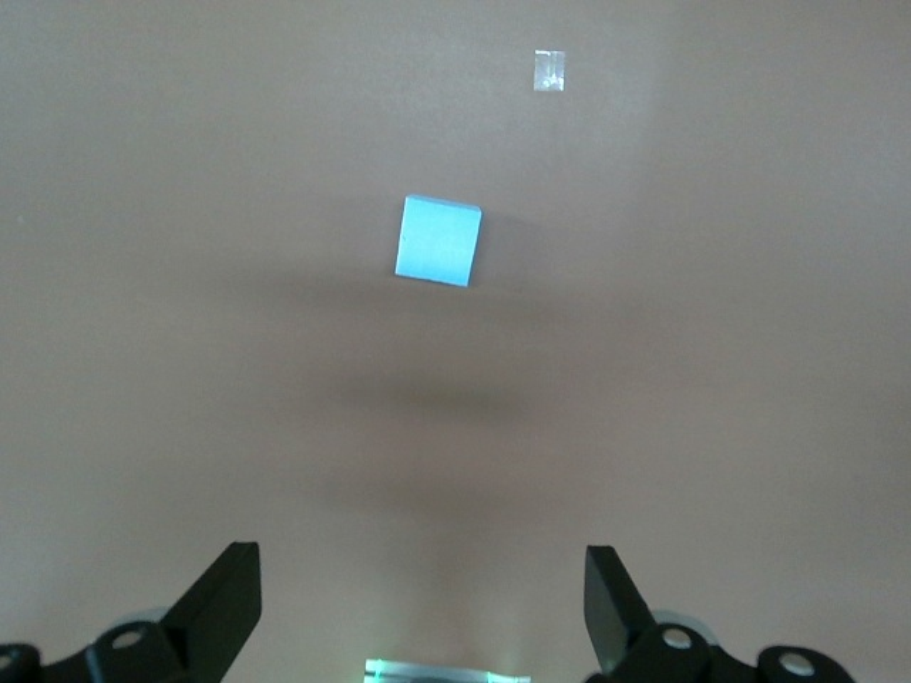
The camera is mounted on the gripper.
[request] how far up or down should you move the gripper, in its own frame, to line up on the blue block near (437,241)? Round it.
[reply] up 5 in
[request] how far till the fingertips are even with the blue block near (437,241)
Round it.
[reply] about 11 in
